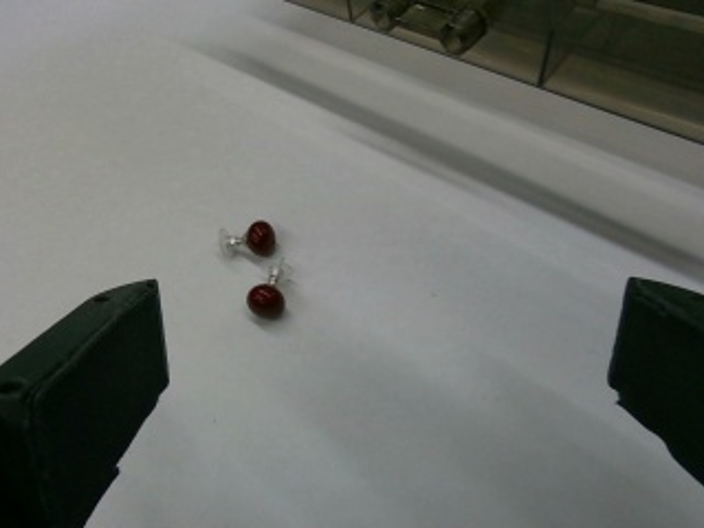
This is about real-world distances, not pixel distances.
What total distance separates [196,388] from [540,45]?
0.133 m

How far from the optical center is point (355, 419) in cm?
12.3

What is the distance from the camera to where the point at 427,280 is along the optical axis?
145mm

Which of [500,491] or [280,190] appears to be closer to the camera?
[500,491]

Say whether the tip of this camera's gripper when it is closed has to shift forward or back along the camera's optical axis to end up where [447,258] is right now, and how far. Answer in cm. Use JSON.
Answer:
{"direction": "forward", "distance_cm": 3.6}

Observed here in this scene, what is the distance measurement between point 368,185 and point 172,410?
95mm

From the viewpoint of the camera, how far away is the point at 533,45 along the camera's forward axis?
0.431ft

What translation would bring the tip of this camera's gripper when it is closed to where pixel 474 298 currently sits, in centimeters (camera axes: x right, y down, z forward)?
(2.9, 0.3, 2.7)

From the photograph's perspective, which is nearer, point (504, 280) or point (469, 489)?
point (469, 489)

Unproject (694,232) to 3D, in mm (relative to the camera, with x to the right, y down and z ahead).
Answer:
(103, -10, 145)

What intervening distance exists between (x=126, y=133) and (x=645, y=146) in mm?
199

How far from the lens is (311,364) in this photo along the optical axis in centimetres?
13.3

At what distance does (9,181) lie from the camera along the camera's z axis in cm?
18.8

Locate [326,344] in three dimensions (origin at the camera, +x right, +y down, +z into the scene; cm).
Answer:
(-0.7, 2.3, 13.6)

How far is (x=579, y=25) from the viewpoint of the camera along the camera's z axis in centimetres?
12.0

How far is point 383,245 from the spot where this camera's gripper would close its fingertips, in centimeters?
4.3

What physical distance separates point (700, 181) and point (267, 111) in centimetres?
15.8

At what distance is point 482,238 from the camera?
151 millimetres

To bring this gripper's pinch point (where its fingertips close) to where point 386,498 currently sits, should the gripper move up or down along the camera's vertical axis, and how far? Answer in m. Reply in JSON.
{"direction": "down", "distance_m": 0.049}

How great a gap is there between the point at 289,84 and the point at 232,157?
4.6 cm

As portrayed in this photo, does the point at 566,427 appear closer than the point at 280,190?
Yes

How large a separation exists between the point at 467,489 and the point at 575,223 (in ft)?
0.288

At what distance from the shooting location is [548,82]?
0.137 metres

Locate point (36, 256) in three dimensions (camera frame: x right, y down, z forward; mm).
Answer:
(-111, -3, 165)

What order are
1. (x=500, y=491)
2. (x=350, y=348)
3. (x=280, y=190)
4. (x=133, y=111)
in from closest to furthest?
(x=500, y=491) → (x=350, y=348) → (x=280, y=190) → (x=133, y=111)

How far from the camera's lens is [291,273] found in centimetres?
15.1

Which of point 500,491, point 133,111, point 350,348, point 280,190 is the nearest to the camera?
point 500,491
